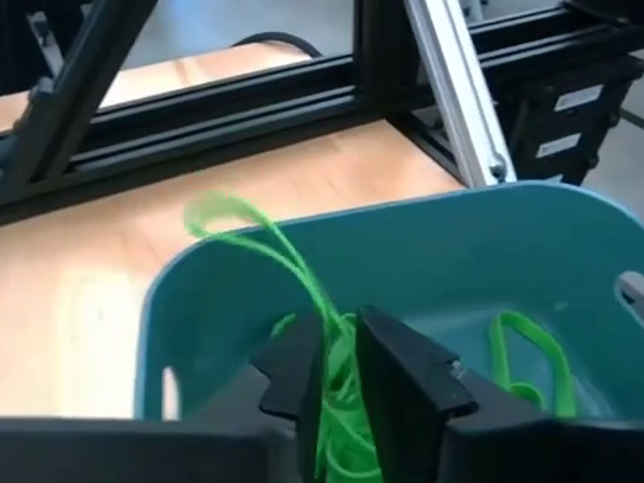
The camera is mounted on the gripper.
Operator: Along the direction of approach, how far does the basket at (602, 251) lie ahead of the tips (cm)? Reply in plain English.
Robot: Along the tool axis, the basket at (602, 251) sits beyond the tool tip by 5.2 cm.
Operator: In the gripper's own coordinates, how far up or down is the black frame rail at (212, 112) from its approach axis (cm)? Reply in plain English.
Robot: The gripper's vertical error to the black frame rail at (212, 112), expressed in its own frame, is 4.3 cm up.
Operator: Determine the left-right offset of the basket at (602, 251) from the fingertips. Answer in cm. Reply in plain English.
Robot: The left/right gap between the gripper fingers and the basket at (602, 251) measures 9.6 cm right.
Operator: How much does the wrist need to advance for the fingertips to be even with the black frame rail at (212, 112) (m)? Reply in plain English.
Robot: The approach-axis offset between the TCP and the black frame rail at (212, 112) is 0.216 m.
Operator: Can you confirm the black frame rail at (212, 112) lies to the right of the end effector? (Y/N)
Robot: N
